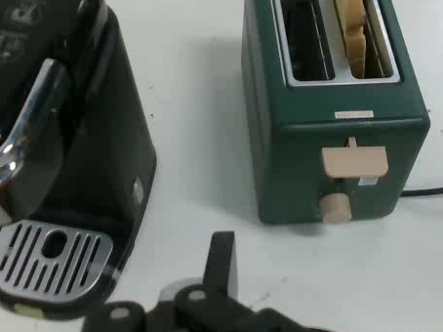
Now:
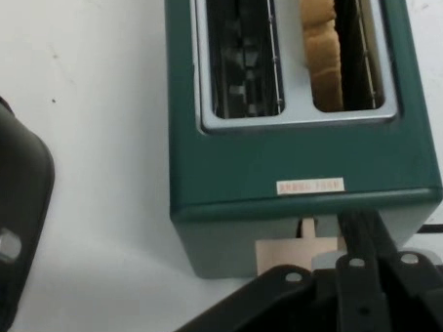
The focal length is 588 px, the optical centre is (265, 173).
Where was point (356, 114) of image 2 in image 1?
[377, 80]
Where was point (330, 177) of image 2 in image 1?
[365, 110]
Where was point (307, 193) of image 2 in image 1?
[353, 118]
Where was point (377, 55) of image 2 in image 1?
[385, 51]
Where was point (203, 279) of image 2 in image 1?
[264, 224]
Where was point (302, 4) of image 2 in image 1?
[346, 15]
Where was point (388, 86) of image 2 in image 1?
[394, 66]
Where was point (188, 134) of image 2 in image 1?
[279, 88]
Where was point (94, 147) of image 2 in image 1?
[181, 144]
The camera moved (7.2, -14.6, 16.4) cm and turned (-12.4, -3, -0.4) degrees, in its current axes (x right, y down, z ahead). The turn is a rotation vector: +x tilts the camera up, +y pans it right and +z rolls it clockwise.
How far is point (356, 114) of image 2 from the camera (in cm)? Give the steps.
In image 1: (377, 80)
Lens distortion: small
With the camera's turn undone = (377, 80) rotated by (12.4, 3, 0.4) degrees = (418, -58)
Parallax in y = -58 - 114 = -172 px
Pixels from centre = -58 - 173 = -231 px
Depth = (focal length * move down - pixels from centre * move ahead) / parallax = (588 * (-14.6) - (-231) * 16.4) / (-172) = (-8584.8 - (-3788.4)) / (-172) = -4796.4 / (-172) = 27.9 cm
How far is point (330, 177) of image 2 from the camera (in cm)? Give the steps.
In image 1: (365, 110)
Lens distortion: small
With the camera's turn undone = (365, 110) rotated by (12.4, 3, 0.4) degrees = (404, -25)
Parallax in y = -25 - 177 = -202 px
Pixels from centre = -25 - 173 = -198 px
Depth = (focal length * move down - pixels from centre * move ahead) / parallax = (588 * (-14.6) - (-198) * 16.4) / (-202) = (-8584.8 - (-3247.2)) / (-202) = -5337.6 / (-202) = 26.4 cm
